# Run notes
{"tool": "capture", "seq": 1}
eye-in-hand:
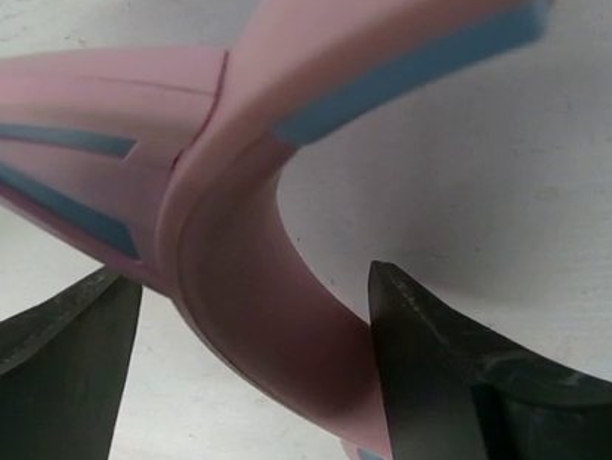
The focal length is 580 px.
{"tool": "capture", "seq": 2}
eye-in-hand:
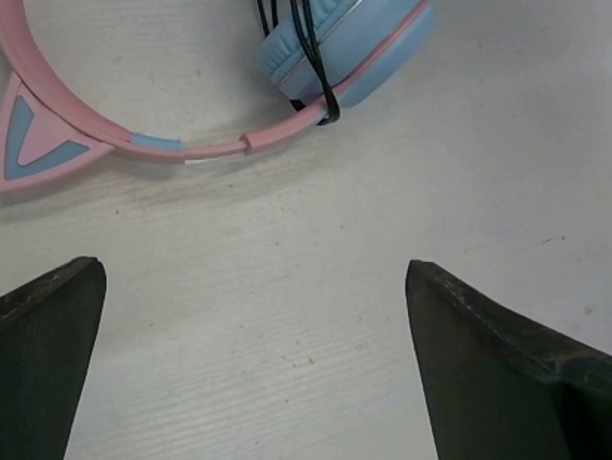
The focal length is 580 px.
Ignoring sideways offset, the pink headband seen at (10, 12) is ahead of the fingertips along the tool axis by 14.2 centimetres.
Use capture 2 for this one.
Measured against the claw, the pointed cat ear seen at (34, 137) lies left.
